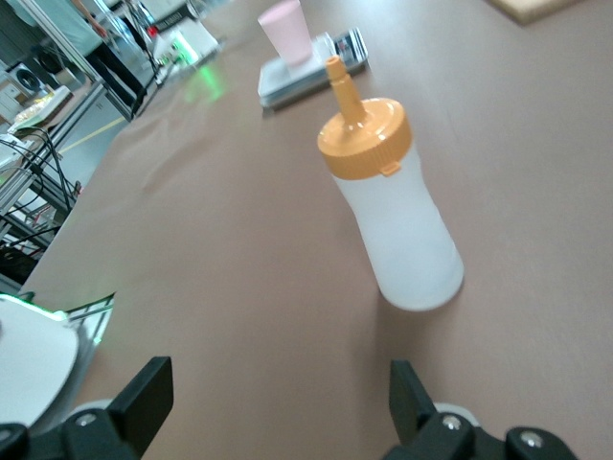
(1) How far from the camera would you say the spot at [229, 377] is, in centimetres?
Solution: around 33.1 cm
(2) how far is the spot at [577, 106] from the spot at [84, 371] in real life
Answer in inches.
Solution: around 23.6 in
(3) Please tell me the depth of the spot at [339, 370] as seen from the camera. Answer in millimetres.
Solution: around 291 mm
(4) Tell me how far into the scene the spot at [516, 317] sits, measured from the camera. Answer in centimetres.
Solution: around 25.8 cm
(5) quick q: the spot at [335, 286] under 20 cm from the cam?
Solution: no
